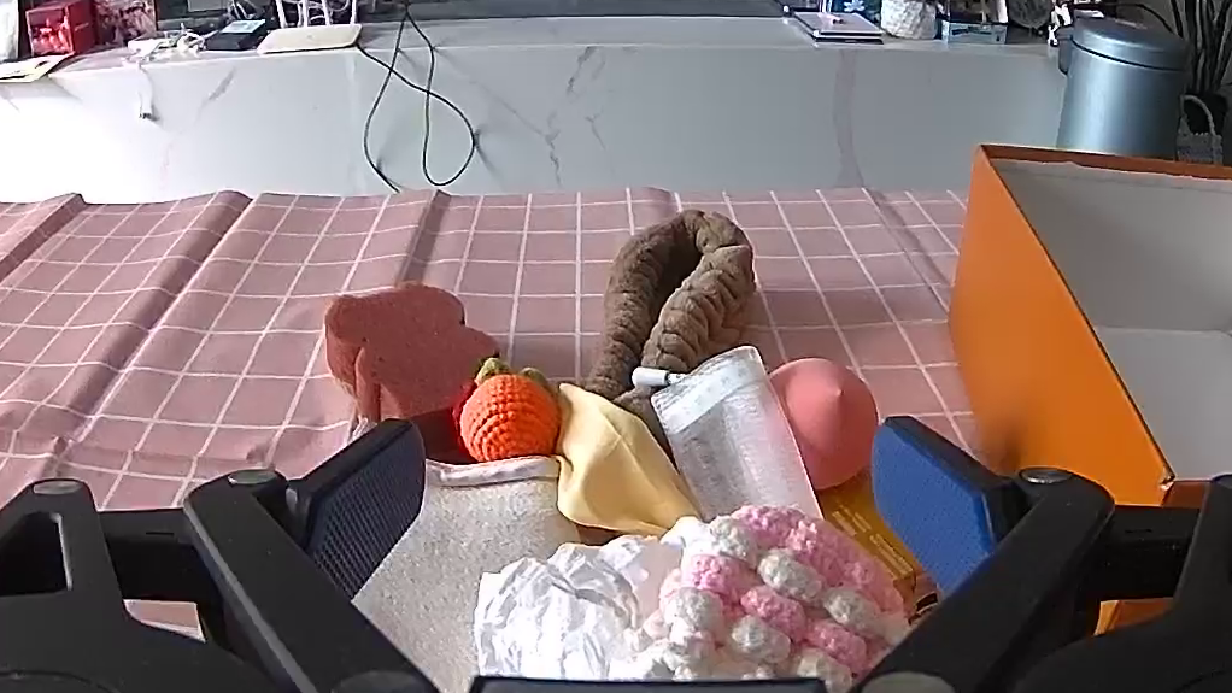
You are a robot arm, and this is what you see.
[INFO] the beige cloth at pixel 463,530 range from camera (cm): 33.7
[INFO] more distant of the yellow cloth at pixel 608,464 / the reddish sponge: reddish sponge
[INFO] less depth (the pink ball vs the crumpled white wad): crumpled white wad
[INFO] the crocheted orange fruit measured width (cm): 4.6
